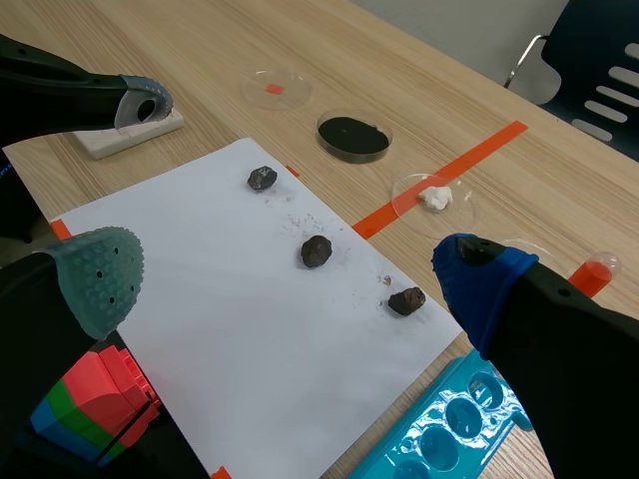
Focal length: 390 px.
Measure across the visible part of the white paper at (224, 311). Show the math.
Physical size ≈ 21.2 cm
Opposite edges: (152, 384), (328, 208)
Size in the image = √((328 − 152)² + (384 − 208)²) = 249 px
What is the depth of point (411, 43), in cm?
63.7
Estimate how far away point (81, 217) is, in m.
0.341
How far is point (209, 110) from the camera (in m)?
0.458
